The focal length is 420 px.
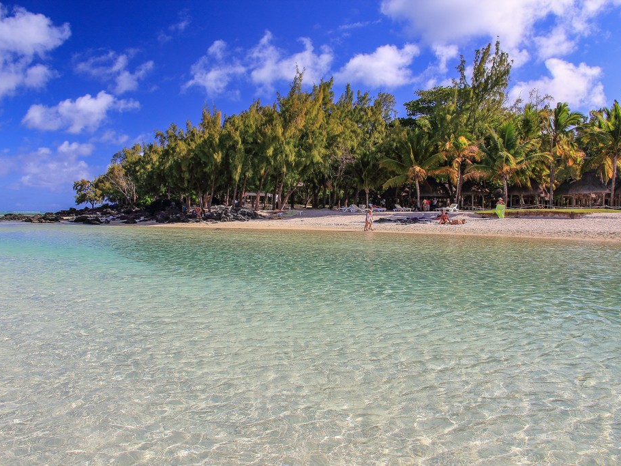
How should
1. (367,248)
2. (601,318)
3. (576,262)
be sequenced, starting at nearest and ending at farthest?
1. (601,318)
2. (576,262)
3. (367,248)

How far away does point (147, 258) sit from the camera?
13509 millimetres

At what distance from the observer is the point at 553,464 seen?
112 inches

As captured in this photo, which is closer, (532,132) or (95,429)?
(95,429)

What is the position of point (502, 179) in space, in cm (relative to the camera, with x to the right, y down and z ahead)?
(1631, -459, 3535)

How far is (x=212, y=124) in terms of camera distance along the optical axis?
38.1 metres

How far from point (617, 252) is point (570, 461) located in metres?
15.3

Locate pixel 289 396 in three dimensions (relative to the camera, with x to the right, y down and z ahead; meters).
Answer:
(-0.19, 1.50, 3.85)

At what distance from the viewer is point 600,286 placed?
28.7 feet

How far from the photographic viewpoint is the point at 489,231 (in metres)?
24.4

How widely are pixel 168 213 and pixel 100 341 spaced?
36.6m

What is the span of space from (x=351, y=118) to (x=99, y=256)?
34146 mm

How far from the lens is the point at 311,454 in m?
2.97

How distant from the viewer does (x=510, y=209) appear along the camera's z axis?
30586 millimetres

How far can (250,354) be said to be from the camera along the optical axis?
4866mm

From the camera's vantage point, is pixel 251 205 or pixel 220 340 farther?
pixel 251 205

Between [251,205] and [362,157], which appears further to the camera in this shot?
[251,205]

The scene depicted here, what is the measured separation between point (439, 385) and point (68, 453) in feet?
10.3

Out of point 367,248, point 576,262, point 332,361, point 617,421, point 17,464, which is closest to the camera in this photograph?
point 17,464

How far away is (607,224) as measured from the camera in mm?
23598

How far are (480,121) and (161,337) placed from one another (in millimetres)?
39957

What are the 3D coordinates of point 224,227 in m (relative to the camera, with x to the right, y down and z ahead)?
(-6.36, -0.41, 30.97)

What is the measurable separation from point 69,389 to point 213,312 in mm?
2853
